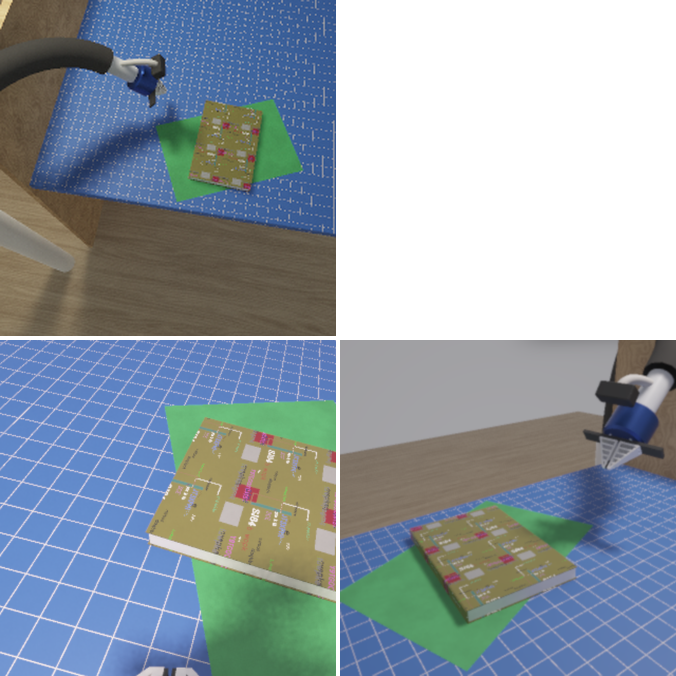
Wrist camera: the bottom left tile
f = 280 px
the book left-right relation to gripper = right
